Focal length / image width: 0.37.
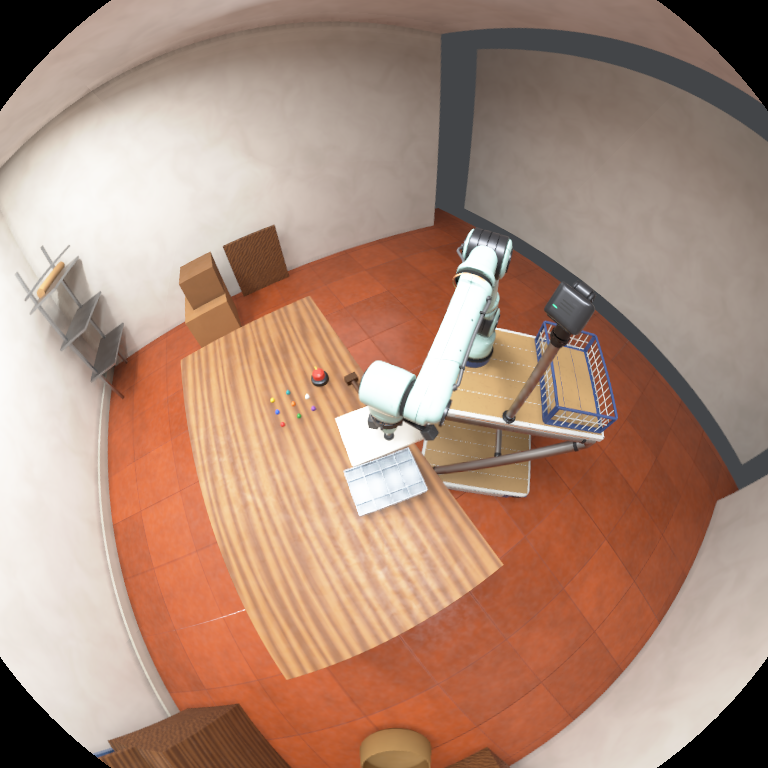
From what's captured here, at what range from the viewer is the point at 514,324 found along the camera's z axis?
2552 millimetres

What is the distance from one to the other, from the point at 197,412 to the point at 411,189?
3.604 m

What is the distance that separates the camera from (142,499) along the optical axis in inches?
63.84

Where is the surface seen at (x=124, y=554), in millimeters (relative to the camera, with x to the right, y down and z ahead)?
(-2139, 1406, 1325)

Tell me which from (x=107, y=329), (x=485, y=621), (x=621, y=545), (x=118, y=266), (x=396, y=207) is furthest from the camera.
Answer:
(x=396, y=207)

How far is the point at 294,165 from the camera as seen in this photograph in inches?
88.29

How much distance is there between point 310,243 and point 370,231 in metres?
0.838

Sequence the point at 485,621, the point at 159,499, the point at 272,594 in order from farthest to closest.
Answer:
1. the point at 159,499
2. the point at 485,621
3. the point at 272,594

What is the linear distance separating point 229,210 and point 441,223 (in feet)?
10.003

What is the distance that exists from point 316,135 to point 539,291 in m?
3.031

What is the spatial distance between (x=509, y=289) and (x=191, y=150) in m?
3.623

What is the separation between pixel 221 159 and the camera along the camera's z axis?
5.864 feet

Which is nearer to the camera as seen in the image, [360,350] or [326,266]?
[360,350]

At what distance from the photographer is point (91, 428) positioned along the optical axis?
1.750 meters

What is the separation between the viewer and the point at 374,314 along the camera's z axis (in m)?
2.657

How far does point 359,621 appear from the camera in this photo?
71.8 cm

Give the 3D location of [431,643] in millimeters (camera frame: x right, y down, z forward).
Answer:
(278, 1521, 1156)

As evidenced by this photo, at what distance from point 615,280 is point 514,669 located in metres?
4.080

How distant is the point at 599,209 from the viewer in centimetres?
227.9

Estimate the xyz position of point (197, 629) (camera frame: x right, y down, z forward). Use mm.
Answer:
(-1272, 1675, 1109)

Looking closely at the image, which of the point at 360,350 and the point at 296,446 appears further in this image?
the point at 360,350

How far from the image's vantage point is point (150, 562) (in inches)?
52.67

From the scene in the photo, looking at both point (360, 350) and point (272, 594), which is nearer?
point (272, 594)
